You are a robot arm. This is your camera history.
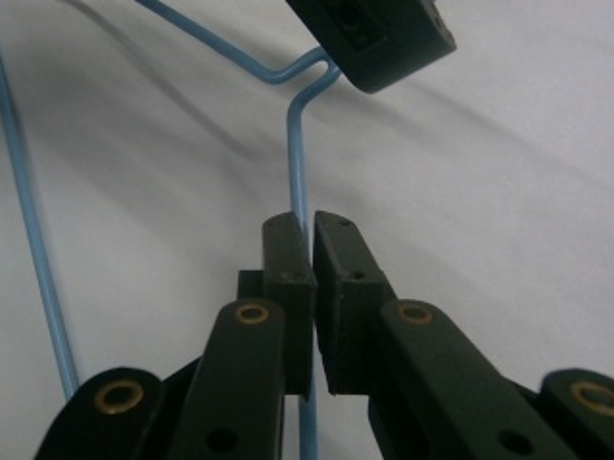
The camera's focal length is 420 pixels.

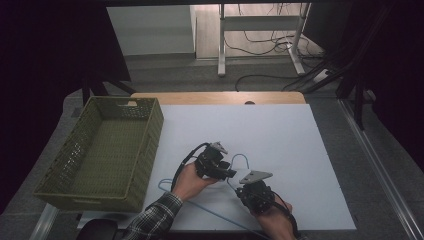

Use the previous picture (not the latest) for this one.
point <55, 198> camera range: 14.8 centimeters
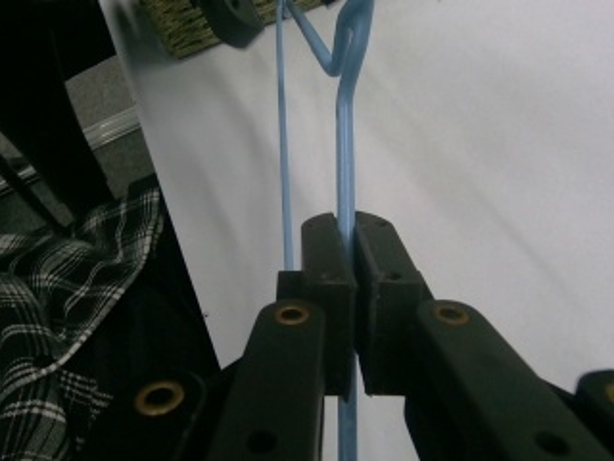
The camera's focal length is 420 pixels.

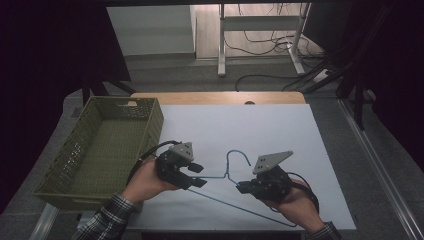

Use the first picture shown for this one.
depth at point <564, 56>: 17.9 centimeters
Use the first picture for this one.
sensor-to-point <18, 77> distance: 16.6 centimeters
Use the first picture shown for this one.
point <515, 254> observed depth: 14.8 centimeters
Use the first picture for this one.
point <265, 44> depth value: 17.6 centimeters
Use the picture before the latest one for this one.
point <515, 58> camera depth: 30.3 centimeters
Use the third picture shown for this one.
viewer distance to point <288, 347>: 6.5 centimeters
